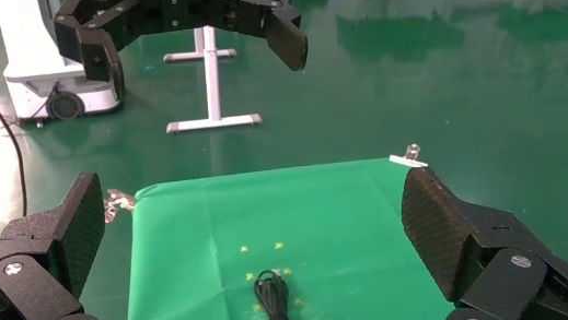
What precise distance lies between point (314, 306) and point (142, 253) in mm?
305

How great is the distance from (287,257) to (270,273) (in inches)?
1.93

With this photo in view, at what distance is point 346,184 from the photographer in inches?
39.24

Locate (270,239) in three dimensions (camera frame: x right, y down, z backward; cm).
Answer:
(-2.6, 14.2, -85.3)

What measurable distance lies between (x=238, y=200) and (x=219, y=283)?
0.695 ft

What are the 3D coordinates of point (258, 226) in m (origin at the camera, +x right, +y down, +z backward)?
(-0.049, 0.122, -0.877)

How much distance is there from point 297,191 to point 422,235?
824 mm

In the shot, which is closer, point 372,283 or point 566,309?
point 566,309

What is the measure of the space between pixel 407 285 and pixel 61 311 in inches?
29.59

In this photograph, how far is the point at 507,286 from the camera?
98 millimetres

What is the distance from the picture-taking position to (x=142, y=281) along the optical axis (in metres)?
0.76

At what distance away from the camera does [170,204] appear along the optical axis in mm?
916

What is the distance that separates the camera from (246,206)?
92.2 cm

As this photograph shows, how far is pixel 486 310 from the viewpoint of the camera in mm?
91

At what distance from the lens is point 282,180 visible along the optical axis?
1.00 meters

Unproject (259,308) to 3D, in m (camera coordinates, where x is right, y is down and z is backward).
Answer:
(-0.039, 0.226, -0.726)

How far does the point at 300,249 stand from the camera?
0.83m

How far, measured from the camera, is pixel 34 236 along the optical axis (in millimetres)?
106

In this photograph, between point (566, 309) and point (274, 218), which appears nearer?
point (566, 309)

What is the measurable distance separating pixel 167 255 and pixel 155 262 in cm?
2.5
